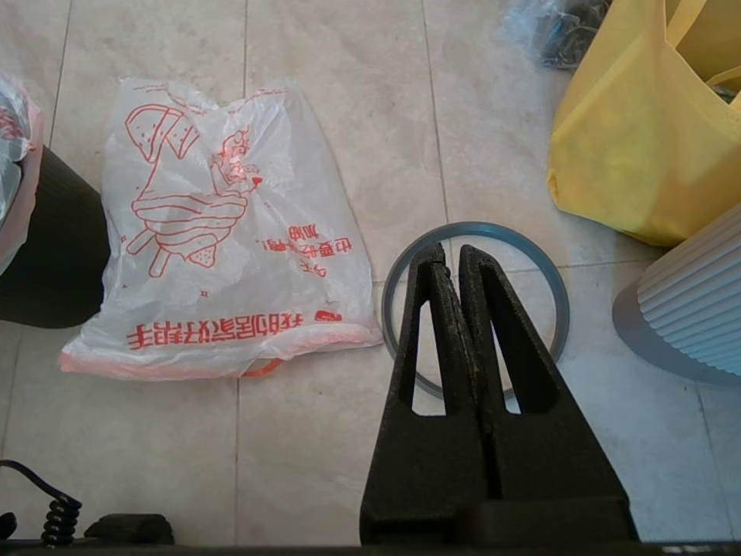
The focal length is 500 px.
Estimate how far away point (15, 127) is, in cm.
47.2
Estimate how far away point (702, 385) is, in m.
0.670
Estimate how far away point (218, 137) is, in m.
0.665
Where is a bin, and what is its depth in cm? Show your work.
Pixel: (54, 255)
Opposite edges: (14, 322), (96, 191)
Span in the image = sqrt((96 - 14)^2 + (322 - 191)^2) = 155 px
Physical span: about 19.0 cm
Distance from the camera = focal length * physical span / span in the image = 500 * 19.0 / 155 = 61.3 cm
